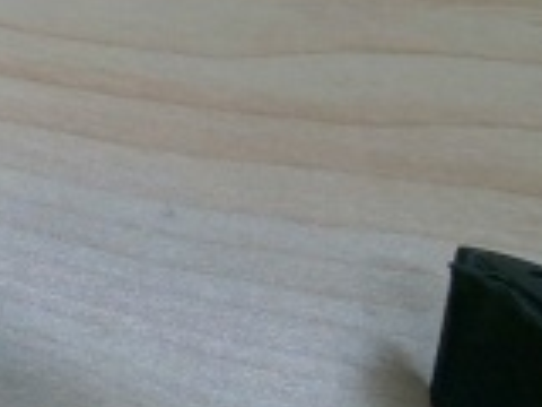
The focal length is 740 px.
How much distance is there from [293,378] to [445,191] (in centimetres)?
4.3

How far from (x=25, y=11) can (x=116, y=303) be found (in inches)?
2.50

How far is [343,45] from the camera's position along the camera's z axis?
0.476 ft

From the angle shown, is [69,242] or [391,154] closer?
[69,242]

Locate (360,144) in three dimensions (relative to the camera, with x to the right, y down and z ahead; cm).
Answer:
(1.4, -1.0, 13.3)

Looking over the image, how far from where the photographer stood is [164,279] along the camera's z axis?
113mm

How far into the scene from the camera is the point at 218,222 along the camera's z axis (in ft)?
0.39

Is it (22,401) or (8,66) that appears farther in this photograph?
(8,66)

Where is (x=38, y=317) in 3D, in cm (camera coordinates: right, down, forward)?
(-3.5, 1.7, 10.5)

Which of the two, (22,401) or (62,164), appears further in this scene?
(62,164)

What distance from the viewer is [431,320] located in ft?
0.39

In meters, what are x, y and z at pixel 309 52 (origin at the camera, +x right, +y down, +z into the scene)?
(0.006, -0.028, 0.143)

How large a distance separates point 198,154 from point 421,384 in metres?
0.05

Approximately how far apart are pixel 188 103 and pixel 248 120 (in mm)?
11

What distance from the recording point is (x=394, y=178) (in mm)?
131

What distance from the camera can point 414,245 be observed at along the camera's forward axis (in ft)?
0.41

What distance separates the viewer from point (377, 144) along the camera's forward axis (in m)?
0.13

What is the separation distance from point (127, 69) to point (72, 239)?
36 mm

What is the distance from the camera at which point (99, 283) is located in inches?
4.33

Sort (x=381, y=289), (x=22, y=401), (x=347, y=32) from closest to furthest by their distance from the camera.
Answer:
(x=22, y=401) < (x=381, y=289) < (x=347, y=32)

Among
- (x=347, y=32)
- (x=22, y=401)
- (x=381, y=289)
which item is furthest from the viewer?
(x=347, y=32)

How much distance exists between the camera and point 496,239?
127 mm
